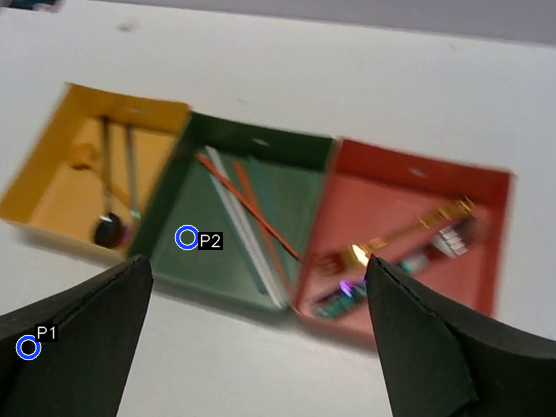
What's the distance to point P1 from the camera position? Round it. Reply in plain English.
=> Close to 7 cm.
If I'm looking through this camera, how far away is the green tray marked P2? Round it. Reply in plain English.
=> Looks like 48 cm.
